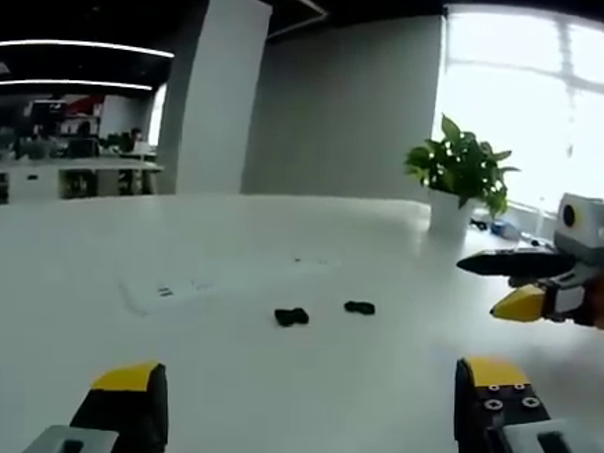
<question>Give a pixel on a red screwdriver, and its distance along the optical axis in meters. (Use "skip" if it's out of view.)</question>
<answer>skip</answer>
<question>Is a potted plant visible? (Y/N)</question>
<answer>Y.</answer>
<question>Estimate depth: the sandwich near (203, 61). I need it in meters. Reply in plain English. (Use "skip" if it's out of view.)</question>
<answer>skip</answer>
